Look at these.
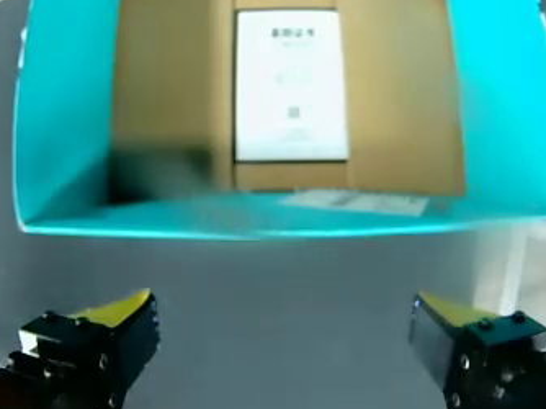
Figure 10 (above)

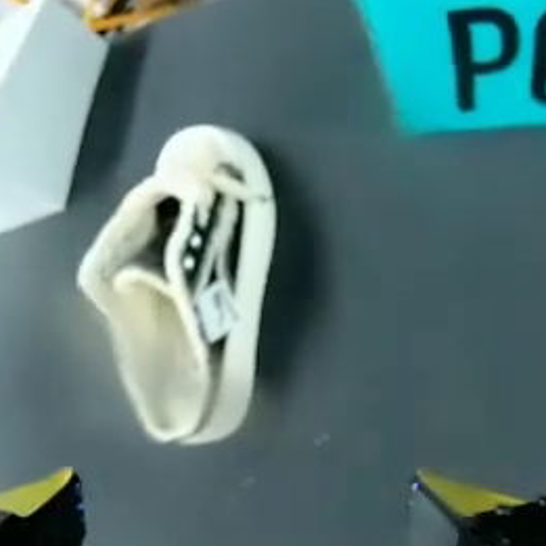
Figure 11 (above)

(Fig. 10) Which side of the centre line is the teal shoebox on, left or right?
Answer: left
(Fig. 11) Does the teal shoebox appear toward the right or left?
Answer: right
